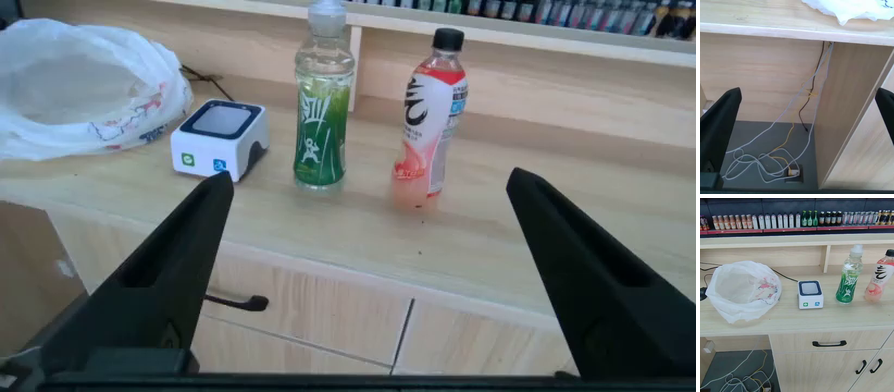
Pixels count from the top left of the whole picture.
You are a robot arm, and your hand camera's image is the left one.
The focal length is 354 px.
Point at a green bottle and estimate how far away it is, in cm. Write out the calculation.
Location: (321, 103)
Opposite edges: (298, 95), (349, 96)
Size in the image = √((349 − 298)² + (96 − 95)²) = 51 px
True size ≈ 5.7 cm
Depth = focal length × true size / size in the image = 354 × 5.7 / 51 = 39.6 cm
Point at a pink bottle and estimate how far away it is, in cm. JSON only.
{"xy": [430, 119], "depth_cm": 37.0}
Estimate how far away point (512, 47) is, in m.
0.647
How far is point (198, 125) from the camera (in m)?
0.473
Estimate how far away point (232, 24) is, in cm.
76.6
